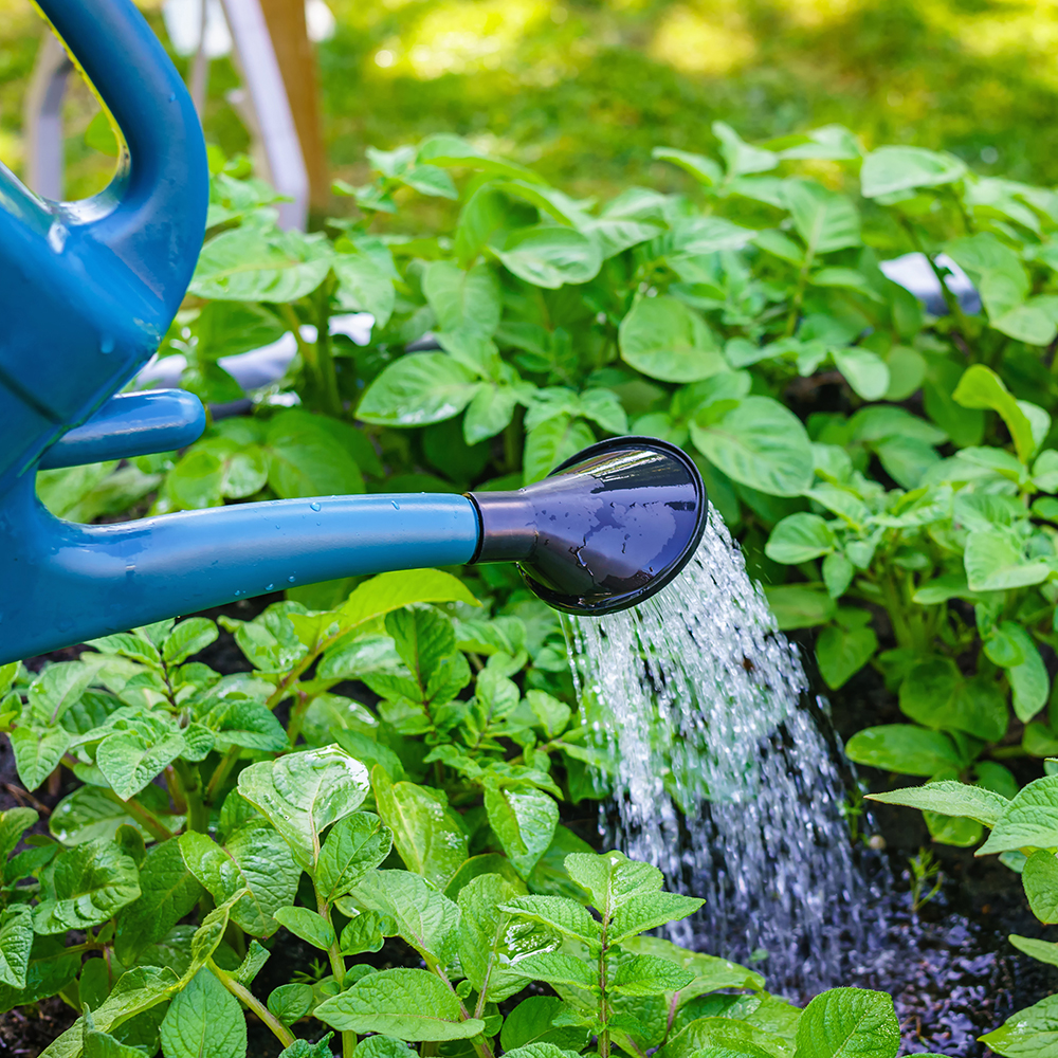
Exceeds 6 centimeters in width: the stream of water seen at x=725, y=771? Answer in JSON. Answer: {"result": true}
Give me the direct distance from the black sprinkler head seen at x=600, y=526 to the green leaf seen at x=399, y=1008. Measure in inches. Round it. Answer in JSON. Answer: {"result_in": 10}
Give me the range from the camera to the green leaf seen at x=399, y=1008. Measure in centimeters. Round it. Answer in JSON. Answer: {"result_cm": 77}
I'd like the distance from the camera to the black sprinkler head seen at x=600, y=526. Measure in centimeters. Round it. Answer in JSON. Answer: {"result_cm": 80}
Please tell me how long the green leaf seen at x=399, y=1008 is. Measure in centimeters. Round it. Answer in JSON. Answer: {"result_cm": 7}
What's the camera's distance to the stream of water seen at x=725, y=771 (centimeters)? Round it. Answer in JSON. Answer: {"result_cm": 105}
